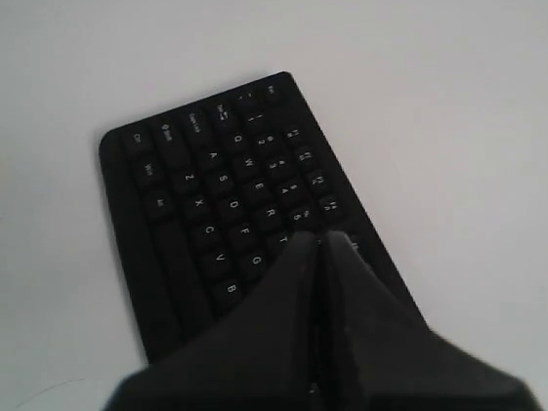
The keyboard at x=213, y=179: left or right of the hand?
Left.
Is the keyboard beyond where the jaws end up after a 4 inches advance along their pointing direction?
Yes.
